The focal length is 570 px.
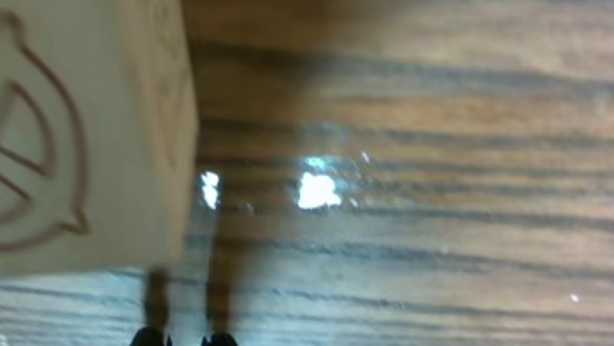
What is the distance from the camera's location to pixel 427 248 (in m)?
0.09

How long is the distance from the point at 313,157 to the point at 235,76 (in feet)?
0.05

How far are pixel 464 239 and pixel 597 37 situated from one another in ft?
0.11

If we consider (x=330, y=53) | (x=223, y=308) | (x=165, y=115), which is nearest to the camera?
(x=165, y=115)

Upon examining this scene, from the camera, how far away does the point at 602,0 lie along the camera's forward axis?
0.07m

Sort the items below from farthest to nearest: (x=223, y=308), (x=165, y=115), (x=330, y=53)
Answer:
(x=223, y=308) → (x=330, y=53) → (x=165, y=115)

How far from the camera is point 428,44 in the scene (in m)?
0.07

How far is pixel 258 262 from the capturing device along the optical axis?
0.09 m

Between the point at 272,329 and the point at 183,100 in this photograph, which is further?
the point at 272,329

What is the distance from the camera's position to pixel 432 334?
0.342 feet

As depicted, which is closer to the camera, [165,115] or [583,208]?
[165,115]

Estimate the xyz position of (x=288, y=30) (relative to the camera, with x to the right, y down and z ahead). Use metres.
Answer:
(-0.002, -0.018, 0.070)

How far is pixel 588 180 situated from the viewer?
0.09 m

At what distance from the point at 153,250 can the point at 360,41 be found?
0.127 feet

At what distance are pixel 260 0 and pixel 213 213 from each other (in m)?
0.03

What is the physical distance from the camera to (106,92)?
1.56 inches

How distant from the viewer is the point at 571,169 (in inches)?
3.43

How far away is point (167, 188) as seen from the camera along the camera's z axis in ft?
0.15

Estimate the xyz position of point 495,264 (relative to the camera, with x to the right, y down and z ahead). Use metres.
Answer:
(0.029, 0.014, 0.096)

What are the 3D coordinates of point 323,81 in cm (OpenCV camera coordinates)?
(0.2, -1.2, 7.5)

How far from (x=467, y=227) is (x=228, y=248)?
0.118ft

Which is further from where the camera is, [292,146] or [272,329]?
[272,329]
